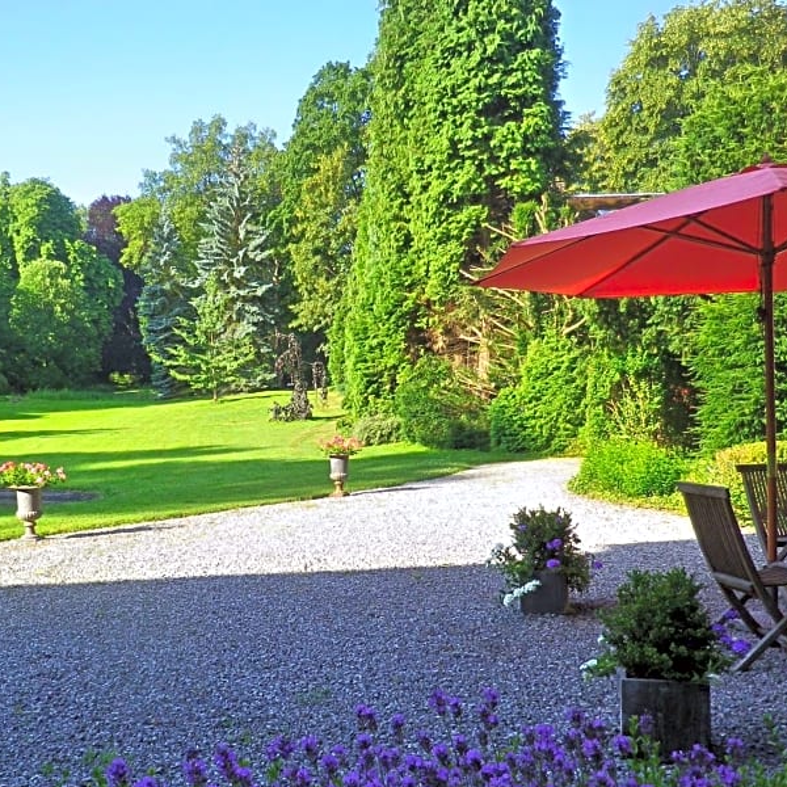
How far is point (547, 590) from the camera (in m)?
6.328
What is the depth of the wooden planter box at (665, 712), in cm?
370.5
